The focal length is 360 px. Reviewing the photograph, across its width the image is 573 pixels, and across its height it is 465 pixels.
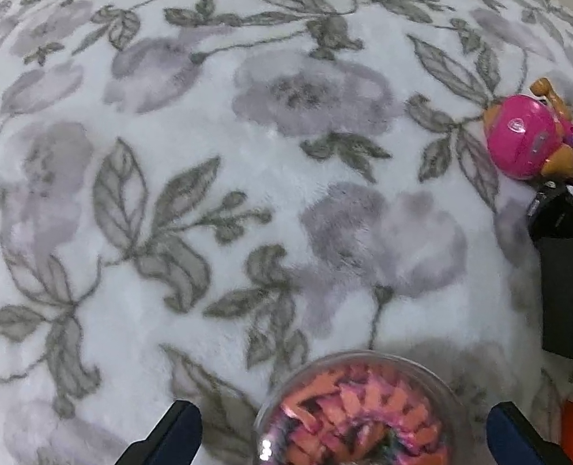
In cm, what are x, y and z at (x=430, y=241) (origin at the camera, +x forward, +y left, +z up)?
(12.9, -5.5, -0.2)

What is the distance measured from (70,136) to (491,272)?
7.77 inches

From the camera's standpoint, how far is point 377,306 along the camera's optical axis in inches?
4.74

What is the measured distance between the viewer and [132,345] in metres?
0.12

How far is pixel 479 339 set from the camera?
0.12 metres

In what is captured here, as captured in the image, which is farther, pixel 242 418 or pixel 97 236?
pixel 97 236

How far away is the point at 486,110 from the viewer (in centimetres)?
14.9

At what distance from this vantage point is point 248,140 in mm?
141

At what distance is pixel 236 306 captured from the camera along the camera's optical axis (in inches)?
4.72

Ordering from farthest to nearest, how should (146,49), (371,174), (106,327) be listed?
(146,49)
(371,174)
(106,327)

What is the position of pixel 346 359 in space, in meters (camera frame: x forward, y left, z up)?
(0.096, -0.017, -0.036)

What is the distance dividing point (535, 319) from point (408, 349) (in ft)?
0.20

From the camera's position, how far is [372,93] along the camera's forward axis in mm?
151

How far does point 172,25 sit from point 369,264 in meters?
0.17

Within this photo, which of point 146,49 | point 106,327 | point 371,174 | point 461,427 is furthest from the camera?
point 146,49

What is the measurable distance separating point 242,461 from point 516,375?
112 millimetres

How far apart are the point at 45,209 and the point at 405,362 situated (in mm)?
158

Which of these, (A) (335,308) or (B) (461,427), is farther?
(A) (335,308)

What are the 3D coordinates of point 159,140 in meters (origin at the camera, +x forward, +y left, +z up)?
(0.141, 0.054, 0.041)

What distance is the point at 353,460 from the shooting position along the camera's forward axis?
0.265ft

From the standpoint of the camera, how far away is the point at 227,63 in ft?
0.51

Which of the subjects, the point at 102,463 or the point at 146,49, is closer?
the point at 102,463

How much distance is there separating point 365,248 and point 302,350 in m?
0.04
